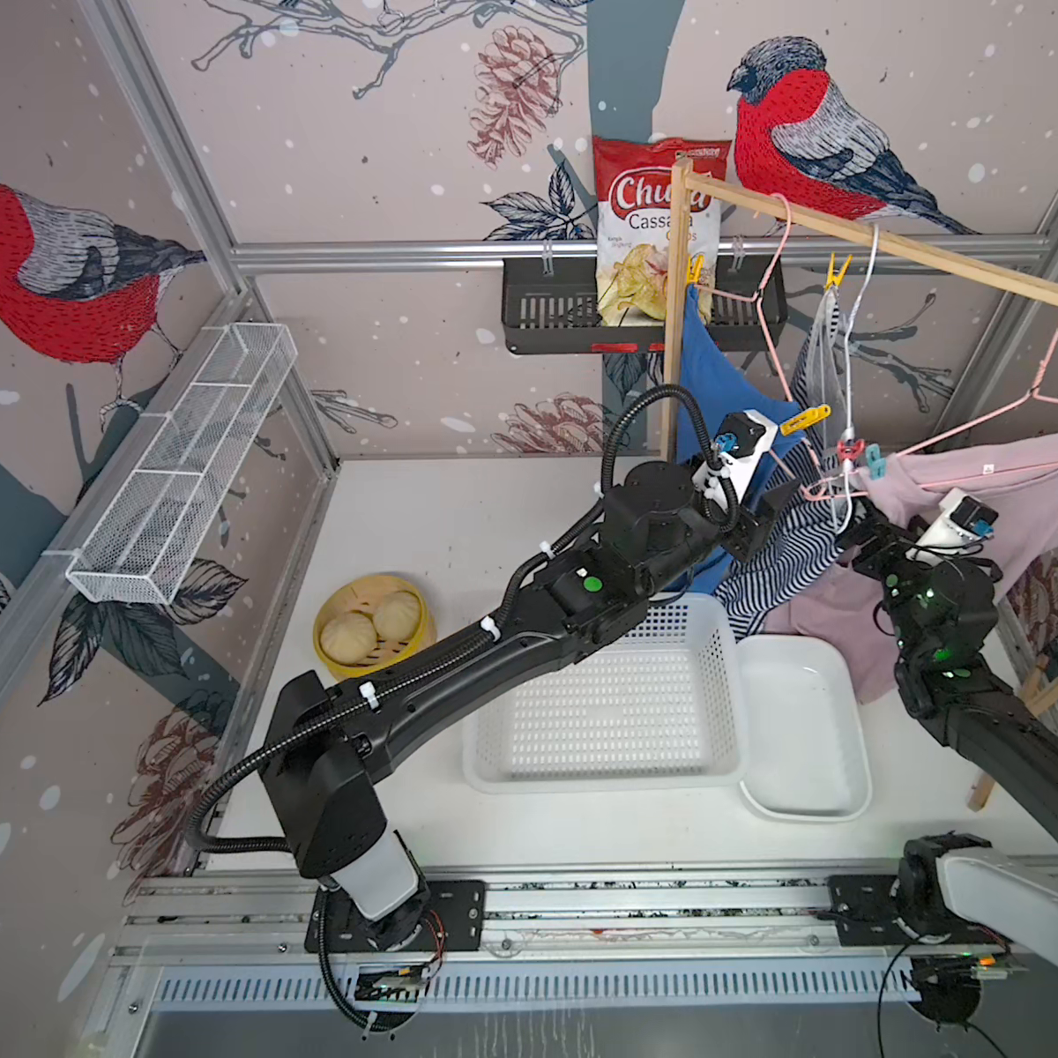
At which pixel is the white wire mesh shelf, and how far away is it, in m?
(137, 550), 0.708 m
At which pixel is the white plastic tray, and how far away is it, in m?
(798, 747), 0.879 m
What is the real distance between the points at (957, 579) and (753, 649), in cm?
33.5
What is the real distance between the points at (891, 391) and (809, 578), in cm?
57.7
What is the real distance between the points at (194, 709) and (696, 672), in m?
0.706
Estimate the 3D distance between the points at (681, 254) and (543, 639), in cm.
48.7
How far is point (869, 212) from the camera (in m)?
0.940
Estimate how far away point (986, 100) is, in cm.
82.5
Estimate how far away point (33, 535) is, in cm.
65.1
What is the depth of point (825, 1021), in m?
0.692
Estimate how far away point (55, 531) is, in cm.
66.1
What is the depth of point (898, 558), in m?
0.727
